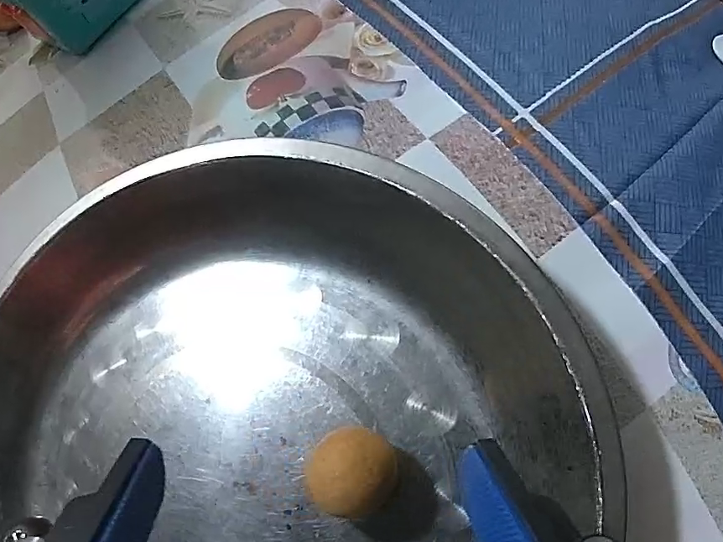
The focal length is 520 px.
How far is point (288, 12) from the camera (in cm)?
22.2
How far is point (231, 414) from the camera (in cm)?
17.5
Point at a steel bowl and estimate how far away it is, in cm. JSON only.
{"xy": [229, 302], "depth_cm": 18.5}
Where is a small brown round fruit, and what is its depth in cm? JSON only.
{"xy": [351, 476], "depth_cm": 13.7}
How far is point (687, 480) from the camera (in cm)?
12.6
